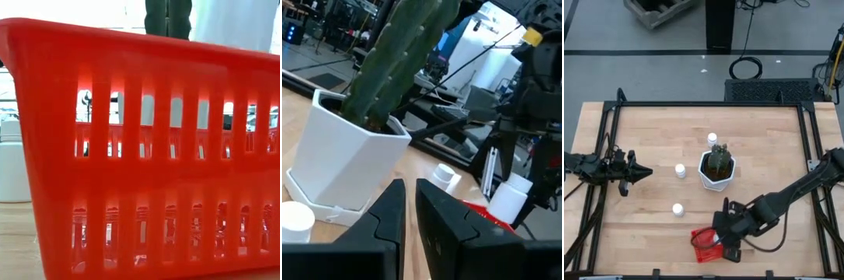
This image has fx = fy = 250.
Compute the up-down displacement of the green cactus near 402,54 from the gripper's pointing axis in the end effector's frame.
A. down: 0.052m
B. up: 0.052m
B
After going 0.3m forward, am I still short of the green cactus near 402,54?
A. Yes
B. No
B
